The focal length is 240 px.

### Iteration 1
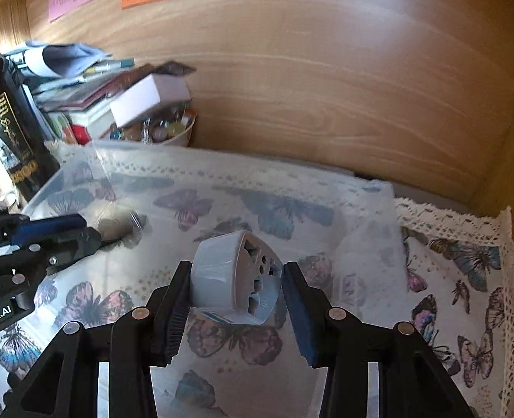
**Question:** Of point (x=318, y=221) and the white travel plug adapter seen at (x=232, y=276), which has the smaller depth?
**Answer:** white travel plug adapter seen at (x=232, y=276)

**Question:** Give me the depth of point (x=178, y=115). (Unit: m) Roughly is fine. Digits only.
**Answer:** 0.25

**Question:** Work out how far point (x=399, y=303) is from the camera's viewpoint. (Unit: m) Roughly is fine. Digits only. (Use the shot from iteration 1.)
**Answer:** 0.16

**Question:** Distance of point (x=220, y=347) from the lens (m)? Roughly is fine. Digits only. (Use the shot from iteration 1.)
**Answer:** 0.14


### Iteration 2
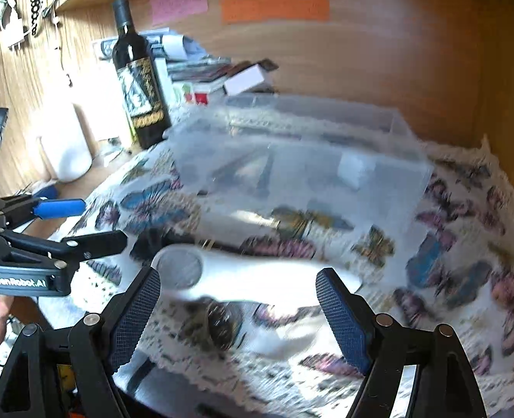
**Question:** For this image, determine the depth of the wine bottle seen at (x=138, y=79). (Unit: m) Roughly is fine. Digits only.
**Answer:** 0.30

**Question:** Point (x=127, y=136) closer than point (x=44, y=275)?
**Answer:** no

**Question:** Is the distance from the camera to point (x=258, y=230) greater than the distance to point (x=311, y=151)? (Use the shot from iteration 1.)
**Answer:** no

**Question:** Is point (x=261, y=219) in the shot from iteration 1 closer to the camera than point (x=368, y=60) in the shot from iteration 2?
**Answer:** yes

